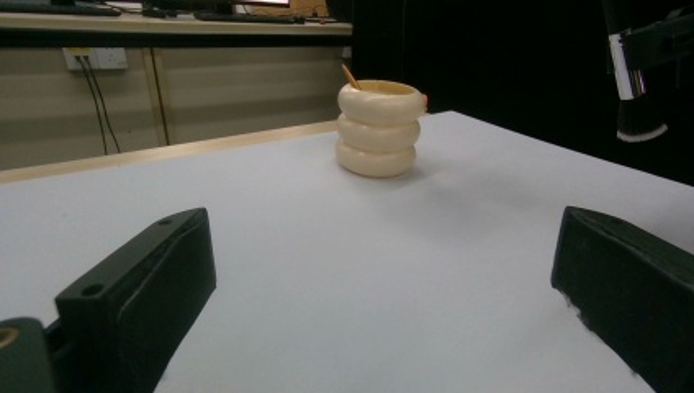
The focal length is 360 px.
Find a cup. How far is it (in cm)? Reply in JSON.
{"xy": [383, 107], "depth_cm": 38.6}
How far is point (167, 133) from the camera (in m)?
1.492
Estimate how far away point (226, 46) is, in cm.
112.7
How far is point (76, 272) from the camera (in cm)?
25.7
